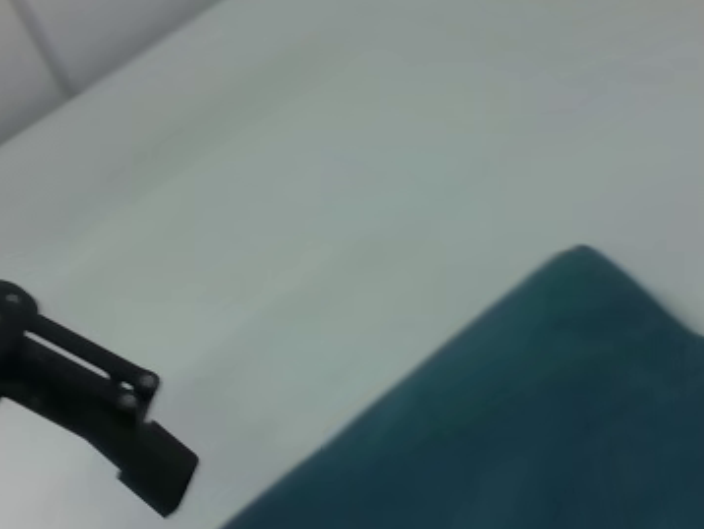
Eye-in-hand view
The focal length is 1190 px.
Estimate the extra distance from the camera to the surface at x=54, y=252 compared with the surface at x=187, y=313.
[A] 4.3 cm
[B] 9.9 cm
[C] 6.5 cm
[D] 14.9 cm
B
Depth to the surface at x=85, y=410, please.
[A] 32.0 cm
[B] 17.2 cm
A
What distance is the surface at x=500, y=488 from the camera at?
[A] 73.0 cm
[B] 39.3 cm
B
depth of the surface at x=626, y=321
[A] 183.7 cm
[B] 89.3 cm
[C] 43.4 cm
C
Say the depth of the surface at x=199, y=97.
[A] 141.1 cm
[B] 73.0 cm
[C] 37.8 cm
B
